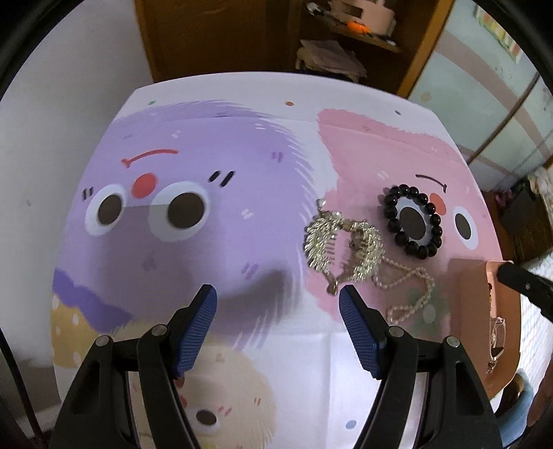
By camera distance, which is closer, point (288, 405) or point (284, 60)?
point (288, 405)

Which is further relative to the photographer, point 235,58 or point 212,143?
point 235,58

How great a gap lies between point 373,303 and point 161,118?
1.144ft

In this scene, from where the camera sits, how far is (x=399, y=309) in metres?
0.168

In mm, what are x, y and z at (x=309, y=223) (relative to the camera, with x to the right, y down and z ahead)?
(32, -10, 194)

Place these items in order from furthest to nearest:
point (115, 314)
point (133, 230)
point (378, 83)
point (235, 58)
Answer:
point (235, 58) → point (378, 83) → point (133, 230) → point (115, 314)

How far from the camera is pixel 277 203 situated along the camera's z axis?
0.199 metres

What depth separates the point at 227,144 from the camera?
8.87 inches

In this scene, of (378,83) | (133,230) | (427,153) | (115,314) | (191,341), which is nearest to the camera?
(191,341)

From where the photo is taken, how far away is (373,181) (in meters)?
0.222

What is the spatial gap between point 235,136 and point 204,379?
251 mm

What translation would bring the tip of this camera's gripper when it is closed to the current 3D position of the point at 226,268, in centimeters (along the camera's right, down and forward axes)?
(-4.0, -0.7, 4.2)

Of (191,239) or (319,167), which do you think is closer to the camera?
(191,239)

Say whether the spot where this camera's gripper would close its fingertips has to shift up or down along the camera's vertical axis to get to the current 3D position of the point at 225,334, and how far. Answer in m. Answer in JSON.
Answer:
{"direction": "down", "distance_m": 0.044}

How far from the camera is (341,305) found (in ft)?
0.362

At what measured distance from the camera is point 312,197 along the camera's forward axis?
0.206 m

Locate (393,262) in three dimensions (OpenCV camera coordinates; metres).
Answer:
(0.115, 0.027, 0.183)

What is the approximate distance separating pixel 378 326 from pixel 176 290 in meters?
0.153

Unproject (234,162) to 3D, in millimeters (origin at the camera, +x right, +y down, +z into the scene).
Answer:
(-43, -77, 215)

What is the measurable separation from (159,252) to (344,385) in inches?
7.90

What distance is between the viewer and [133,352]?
63mm

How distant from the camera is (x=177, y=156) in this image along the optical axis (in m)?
0.215

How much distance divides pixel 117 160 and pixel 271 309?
262 mm

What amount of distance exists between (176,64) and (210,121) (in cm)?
124.0

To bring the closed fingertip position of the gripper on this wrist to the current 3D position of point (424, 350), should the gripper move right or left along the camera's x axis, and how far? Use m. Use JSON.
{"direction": "right", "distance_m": 0.063}

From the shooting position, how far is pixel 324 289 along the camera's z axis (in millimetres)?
172

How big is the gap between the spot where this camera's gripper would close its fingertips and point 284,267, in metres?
0.048
